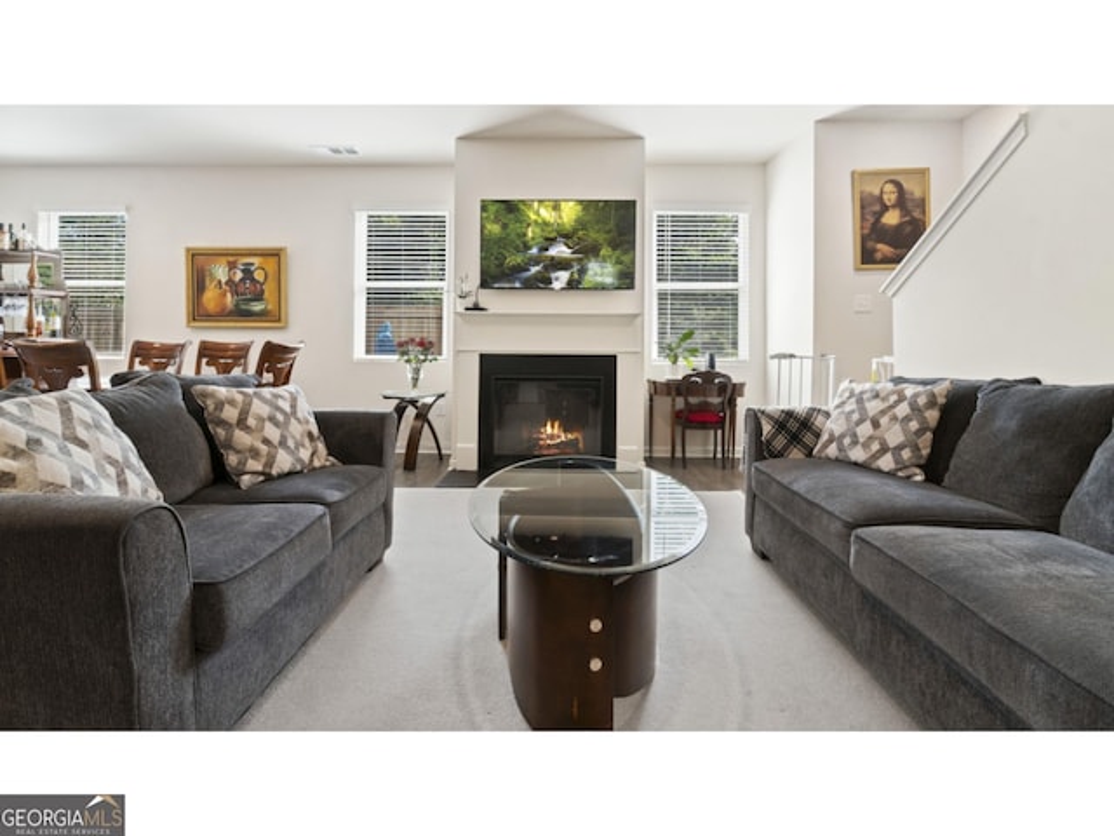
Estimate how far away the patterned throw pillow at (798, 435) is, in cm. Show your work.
Edges: (757, 416), (830, 416)
Actual span ≈ 32.5 cm
Span in pixels = 830 − 757 = 73 px
Focal length ≈ 600 px
Depth = focal length × actual span / span in pixels = 600 × 32.5 / 73 = 267.1 cm
